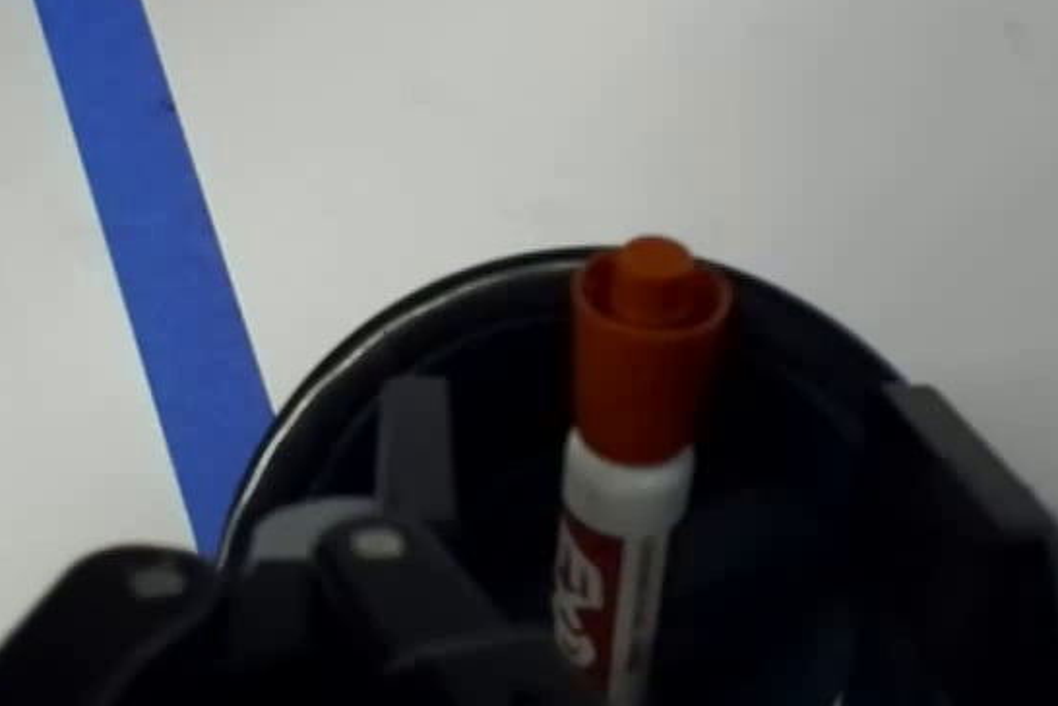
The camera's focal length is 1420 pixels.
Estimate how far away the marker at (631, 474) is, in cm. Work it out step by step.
True size ≈ 1.6 cm
Endpoints: (564, 461), (690, 486)
Apparent size = √((690 − 564)² + (486 − 461)²) = 128 px
Distance from the camera = focal length × true size / apparent size = 1420 × 1.6 / 128 = 17.8 cm
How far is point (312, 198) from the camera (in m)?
0.299
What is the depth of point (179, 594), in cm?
11.5
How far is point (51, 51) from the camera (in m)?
0.319
